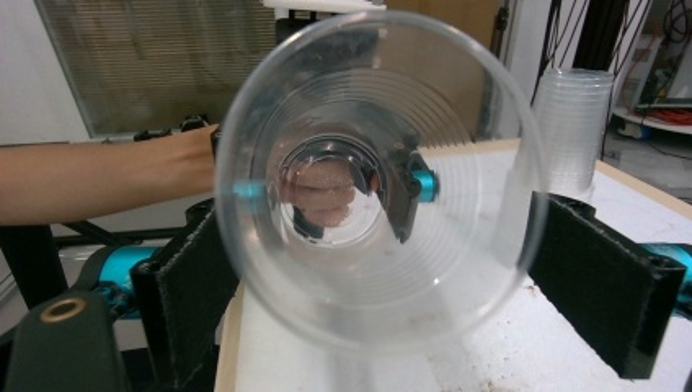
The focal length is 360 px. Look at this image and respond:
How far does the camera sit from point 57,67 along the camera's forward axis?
6.297 feet

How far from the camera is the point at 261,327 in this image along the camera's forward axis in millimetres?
294

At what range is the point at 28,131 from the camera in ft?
6.604

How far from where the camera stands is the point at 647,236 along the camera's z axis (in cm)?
38.3

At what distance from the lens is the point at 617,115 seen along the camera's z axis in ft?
7.634

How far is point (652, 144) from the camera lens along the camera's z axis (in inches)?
89.91

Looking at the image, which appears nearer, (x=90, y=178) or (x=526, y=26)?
(x=90, y=178)

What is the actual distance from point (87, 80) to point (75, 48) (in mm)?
173

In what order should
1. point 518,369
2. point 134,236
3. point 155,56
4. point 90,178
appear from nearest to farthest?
point 518,369 < point 90,178 < point 134,236 < point 155,56

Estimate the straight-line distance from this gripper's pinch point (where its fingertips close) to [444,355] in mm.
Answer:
201

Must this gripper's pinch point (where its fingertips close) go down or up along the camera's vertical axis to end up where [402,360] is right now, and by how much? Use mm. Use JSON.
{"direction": "down", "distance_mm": 116}

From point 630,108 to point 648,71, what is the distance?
0.243 m

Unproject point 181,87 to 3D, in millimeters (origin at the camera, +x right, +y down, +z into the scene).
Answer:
(-994, -657, 2148)

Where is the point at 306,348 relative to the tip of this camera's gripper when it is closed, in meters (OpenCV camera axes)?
(-0.040, 0.113, 0.163)

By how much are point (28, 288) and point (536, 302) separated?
2.095 ft

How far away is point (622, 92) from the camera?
2.379 meters

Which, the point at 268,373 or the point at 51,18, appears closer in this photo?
the point at 268,373

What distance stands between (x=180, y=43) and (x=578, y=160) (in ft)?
7.378

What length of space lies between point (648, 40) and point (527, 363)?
283.6cm

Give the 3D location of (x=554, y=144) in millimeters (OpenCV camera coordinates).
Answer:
(168, -41, 285)

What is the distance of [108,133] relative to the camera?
7.116 ft

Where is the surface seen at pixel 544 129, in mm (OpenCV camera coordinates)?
(162, -53, 287)

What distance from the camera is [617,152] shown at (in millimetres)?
2202

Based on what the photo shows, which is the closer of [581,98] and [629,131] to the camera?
[581,98]

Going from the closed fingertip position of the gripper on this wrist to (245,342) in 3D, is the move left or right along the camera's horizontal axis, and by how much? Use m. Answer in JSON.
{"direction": "left", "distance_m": 0.088}

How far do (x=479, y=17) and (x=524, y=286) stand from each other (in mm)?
1829

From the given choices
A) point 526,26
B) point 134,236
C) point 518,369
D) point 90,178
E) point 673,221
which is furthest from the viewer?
point 526,26
